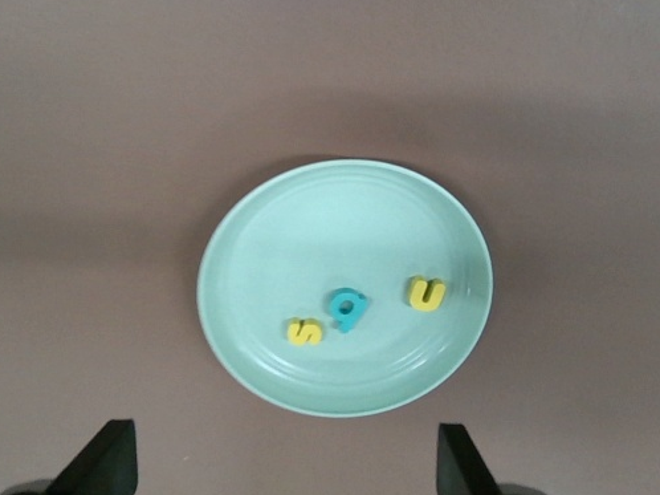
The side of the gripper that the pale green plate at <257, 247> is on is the left.
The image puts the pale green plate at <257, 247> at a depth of 34.6 cm.
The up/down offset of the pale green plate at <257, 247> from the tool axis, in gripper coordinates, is 3.8 cm up.
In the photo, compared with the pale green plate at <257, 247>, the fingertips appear lower.
